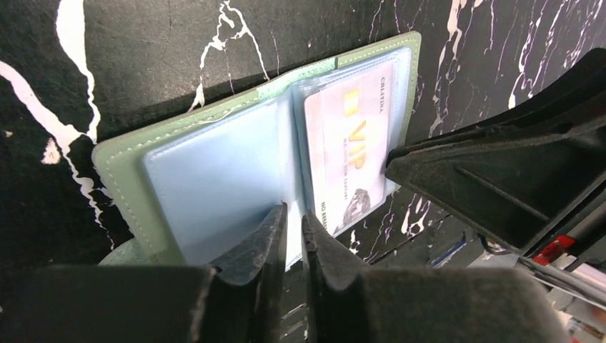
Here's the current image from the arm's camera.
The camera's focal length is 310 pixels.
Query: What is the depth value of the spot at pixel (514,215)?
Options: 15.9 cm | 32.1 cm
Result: 15.9 cm
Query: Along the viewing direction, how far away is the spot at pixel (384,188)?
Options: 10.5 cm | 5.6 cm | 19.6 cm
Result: 19.6 cm
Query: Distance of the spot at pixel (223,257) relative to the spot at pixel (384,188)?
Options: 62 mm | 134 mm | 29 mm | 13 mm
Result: 134 mm
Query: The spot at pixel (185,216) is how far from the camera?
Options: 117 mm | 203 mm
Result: 117 mm
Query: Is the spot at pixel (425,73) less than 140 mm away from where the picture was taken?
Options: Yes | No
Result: No
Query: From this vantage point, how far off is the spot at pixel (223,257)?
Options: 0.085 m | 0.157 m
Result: 0.085 m
